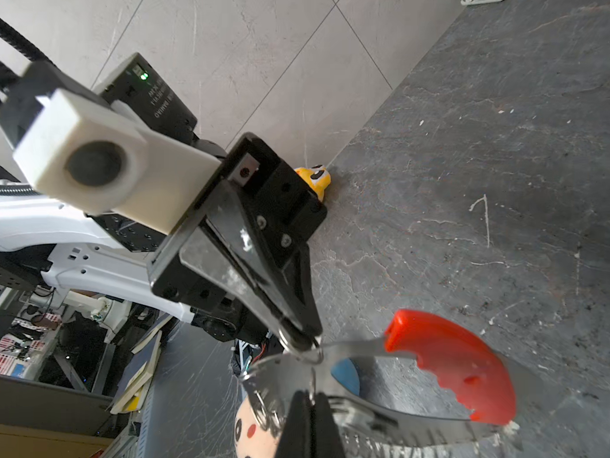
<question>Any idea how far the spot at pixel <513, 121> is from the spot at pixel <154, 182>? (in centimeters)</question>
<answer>Approximately 43.2 cm</answer>
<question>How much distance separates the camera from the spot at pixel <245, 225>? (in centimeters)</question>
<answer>Approximately 14.4 cm</answer>
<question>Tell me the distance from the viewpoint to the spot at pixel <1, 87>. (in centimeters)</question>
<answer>Approximately 12.2 cm</answer>
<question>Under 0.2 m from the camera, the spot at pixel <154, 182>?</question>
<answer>Yes</answer>
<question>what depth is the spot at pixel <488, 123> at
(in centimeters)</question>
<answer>Approximately 41.1 cm</answer>
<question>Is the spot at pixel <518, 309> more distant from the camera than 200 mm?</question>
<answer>Yes</answer>
